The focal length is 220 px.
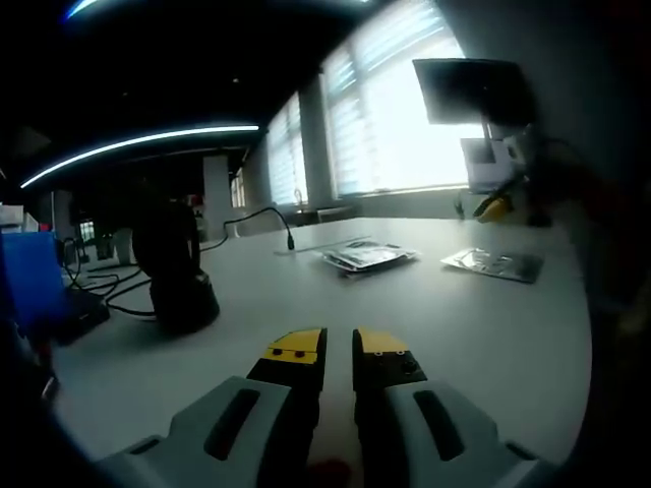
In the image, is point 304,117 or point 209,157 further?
point 209,157

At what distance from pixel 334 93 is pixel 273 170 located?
2.211m

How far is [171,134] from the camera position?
2691 millimetres

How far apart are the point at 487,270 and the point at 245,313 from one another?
1.114 ft

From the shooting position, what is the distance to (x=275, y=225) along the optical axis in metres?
1.177

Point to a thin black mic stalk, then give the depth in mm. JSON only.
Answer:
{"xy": [290, 243], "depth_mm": 565}

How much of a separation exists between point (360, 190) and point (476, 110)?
144.7cm

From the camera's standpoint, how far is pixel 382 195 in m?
1.809

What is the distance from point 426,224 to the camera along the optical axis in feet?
2.609

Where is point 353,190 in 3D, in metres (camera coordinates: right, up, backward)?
(0.237, 0.470, -2.174)

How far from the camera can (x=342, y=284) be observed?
11.91 inches

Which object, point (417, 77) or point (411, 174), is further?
point (411, 174)

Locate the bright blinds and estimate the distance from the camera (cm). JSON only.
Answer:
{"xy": [392, 112], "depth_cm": 158.6}

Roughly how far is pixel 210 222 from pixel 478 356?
120.2 cm

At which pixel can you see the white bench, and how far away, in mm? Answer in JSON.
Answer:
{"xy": [437, 325], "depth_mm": 168}

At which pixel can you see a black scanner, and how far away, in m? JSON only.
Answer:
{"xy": [179, 269], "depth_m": 0.182}

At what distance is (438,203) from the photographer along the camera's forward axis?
1.364 metres

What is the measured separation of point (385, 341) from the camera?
93 mm

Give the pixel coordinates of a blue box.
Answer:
(31, 280)

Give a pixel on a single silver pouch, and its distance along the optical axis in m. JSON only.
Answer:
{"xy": [495, 264], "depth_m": 0.270}

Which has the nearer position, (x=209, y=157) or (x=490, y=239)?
(x=490, y=239)

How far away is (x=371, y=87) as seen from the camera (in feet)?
5.544

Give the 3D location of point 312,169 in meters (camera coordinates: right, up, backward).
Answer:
(-0.225, 0.854, -2.649)
